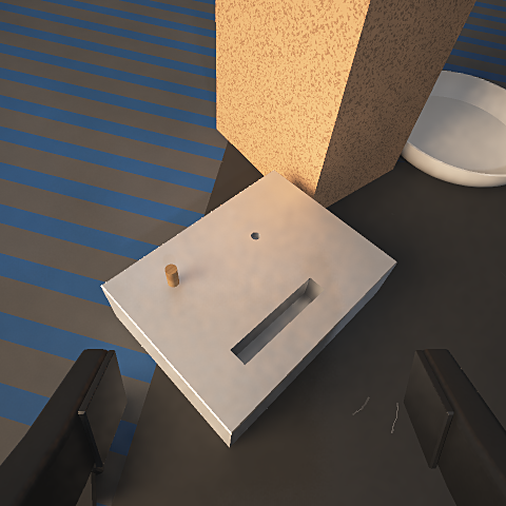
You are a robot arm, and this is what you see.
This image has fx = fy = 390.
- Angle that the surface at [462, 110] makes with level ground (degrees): 0
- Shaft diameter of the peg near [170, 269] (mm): 5
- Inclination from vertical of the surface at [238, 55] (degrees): 0
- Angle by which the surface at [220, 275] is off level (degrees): 0
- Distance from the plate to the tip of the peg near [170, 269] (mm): 11
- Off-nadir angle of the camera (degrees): 34
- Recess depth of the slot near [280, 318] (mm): 16
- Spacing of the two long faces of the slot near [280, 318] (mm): 9
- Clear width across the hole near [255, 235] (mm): 5
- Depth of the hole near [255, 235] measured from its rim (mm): 4
